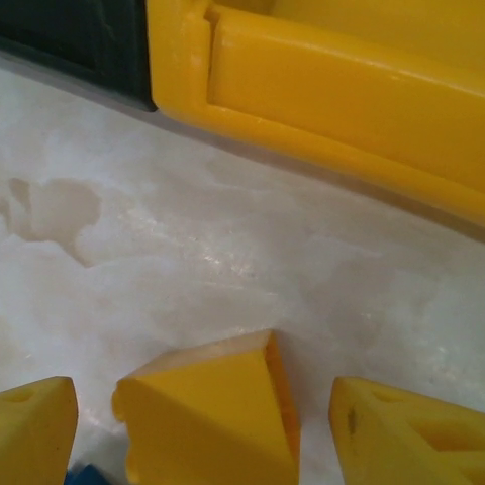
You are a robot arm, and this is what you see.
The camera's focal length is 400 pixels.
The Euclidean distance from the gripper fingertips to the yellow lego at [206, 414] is 0.005 m.
